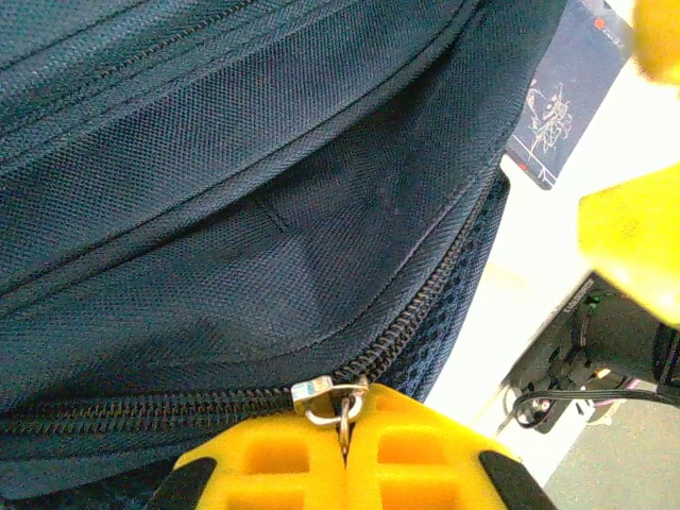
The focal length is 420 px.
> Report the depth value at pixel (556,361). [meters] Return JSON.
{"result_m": 0.338}
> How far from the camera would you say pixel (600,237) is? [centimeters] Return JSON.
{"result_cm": 9.3}
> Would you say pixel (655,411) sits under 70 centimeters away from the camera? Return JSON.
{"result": true}
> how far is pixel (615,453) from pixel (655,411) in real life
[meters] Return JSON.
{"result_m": 0.081}
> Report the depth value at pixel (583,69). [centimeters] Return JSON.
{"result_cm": 30.4}
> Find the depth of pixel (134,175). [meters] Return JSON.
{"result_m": 0.078}
